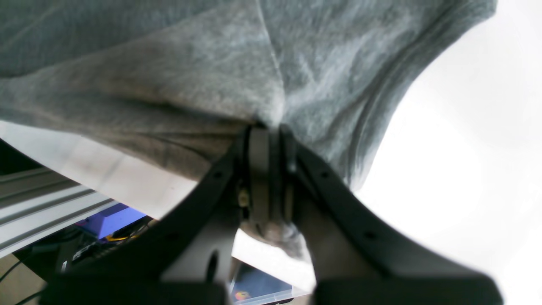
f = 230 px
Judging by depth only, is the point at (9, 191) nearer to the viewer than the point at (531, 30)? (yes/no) No.
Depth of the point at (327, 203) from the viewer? I'd say 2.7 inches.
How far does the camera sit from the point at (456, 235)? That's 8.1 inches.
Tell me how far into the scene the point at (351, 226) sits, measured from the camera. About 2.3 inches.
